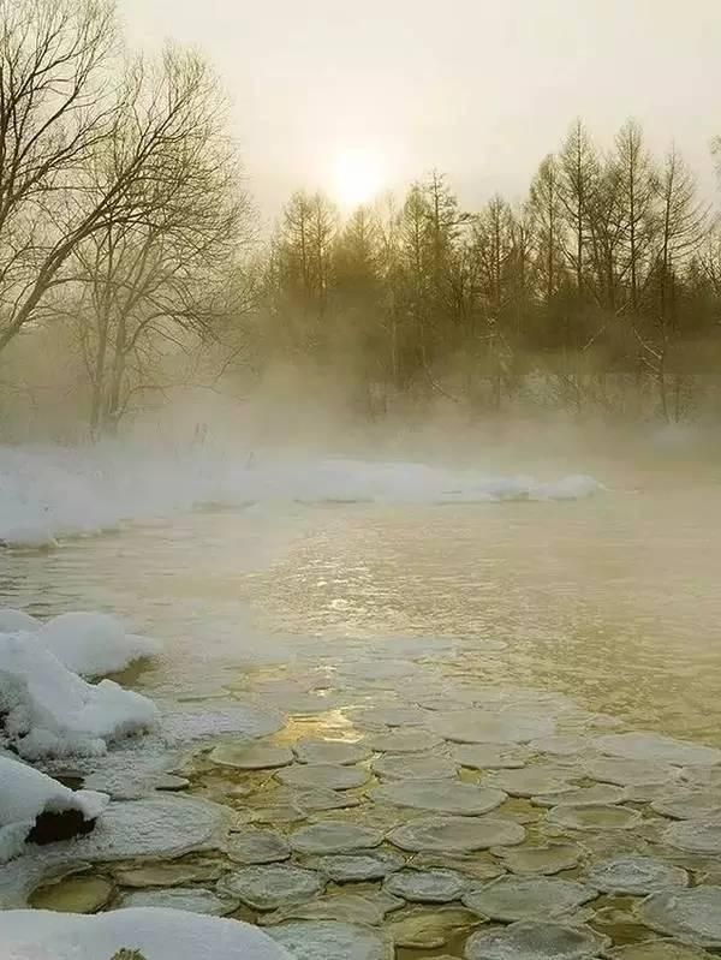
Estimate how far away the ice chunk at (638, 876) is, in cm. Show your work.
Edge pixels: (588, 876), (689, 876)
Physical size ≈ 25.8 cm
Apparent size = 689 - 588 = 101 px
Focal length ≈ 1000 px
Distance from the camera = focal length * physical size / apparent size = 1000 * 25.8 / 101 = 255.4 cm
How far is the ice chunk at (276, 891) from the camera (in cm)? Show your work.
Edge pixels: (217, 888), (322, 888)
Physical size ≈ 26.3 cm
Apparent size = 322 - 217 = 105 px
Distance from the camera = focal length * physical size / apparent size = 1000 * 26.3 / 105 = 250.5 cm
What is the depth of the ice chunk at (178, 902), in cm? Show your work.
Edge pixels: (127, 894), (238, 905)
Physical size ≈ 26.9 cm
Apparent size = sqrt((238 - 127)^2 + (905 - 894)^2) = 112 px
Distance from the camera = focal length * physical size / apparent size = 1000 * 26.9 / 112 = 240.2 cm
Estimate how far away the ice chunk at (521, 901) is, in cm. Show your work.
Edge pixels: (463, 903), (596, 891)
Physical size ≈ 32.5 cm
Apparent size = sqrt((596 - 463)^2 + (903 - 891)^2) = 134 px
Distance from the camera = focal length * physical size / apparent size = 1000 * 32.5 / 134 = 242.5 cm
